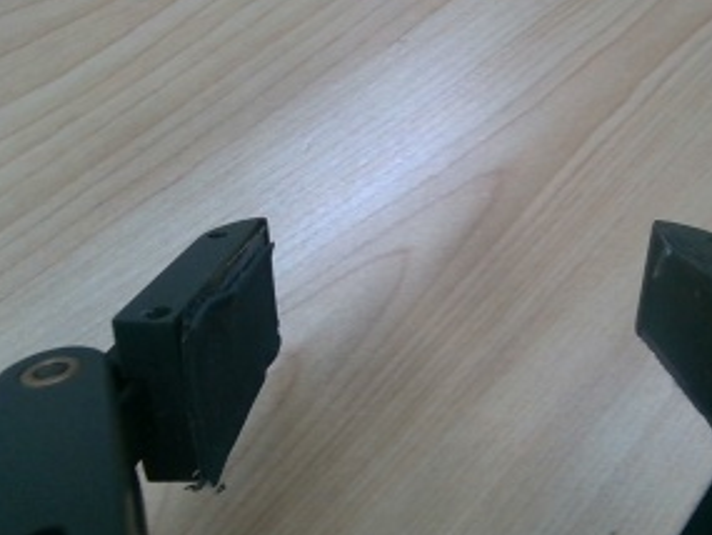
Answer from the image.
Estimate the distance from the camera to point (503, 391). (in cm)
Answer: Roughly 13.9 cm from the viewpoint.
Along the optical axis, what's the offset from point (113, 376) to point (311, 283)? (in cm)
Answer: Just about 6.8 cm.
Estimate how far from the lens point (605, 481) is. (in cm)
Answer: Roughly 13.3 cm from the viewpoint.
Estimate how far from the lens point (648, 141) is. (in cm)
Answer: I'd say 17.0 cm.
Say the depth of point (306, 491). (in cm)
Answer: Roughly 12.9 cm from the viewpoint.
For this image, determine the depth of point (495, 421). (in cm)
Answer: Depth: 13.7 cm.
How much distance lies between point (311, 283) and point (306, 491), point to point? (in cm)
Answer: Around 5.0 cm, point to point.
